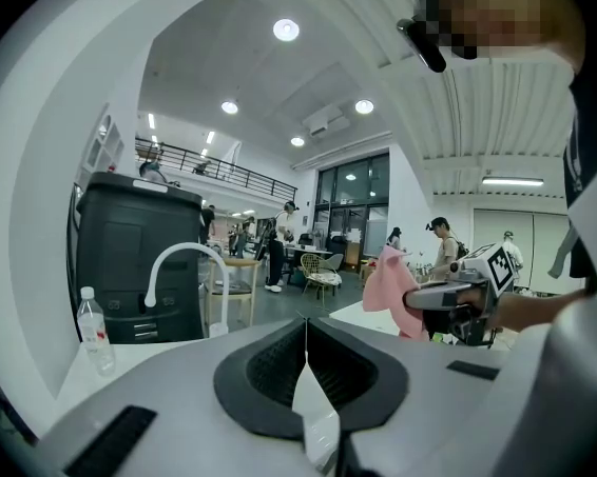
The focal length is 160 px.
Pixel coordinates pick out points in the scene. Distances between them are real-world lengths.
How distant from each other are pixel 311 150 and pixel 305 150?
317 mm

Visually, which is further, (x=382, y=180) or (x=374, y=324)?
(x=382, y=180)

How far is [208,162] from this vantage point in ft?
15.923

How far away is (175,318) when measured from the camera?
58.7 cm

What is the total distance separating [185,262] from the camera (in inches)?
24.94

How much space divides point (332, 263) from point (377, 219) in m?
3.366

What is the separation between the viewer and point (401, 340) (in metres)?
0.059

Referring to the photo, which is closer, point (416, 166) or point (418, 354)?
point (418, 354)

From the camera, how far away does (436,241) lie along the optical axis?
10.620 feet

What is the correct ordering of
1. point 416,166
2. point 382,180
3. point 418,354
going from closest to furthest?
point 418,354 < point 416,166 < point 382,180

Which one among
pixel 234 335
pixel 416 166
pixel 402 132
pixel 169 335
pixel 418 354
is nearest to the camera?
pixel 418 354

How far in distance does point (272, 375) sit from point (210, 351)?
0.033m

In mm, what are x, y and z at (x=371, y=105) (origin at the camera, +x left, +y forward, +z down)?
(-2007, 3428, -3746)

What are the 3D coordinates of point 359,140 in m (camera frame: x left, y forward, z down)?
(-2.002, 4.627, -3.306)

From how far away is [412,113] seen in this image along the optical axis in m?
1.352

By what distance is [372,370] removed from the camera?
0.048m

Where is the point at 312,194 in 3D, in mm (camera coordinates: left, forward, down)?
(-616, 6801, -1949)

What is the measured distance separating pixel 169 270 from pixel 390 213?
16.642ft

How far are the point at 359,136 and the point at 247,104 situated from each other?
3.780 m

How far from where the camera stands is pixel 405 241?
387.4cm

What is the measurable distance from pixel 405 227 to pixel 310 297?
3.383m

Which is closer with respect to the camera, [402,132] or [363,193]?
[402,132]

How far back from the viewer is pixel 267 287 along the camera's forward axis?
2657mm
